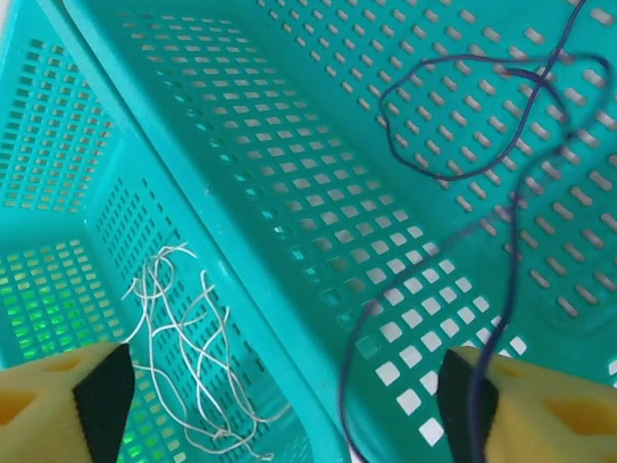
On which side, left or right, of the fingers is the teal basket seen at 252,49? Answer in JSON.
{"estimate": "left"}
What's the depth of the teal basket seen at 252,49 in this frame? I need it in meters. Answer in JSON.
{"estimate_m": 0.272}
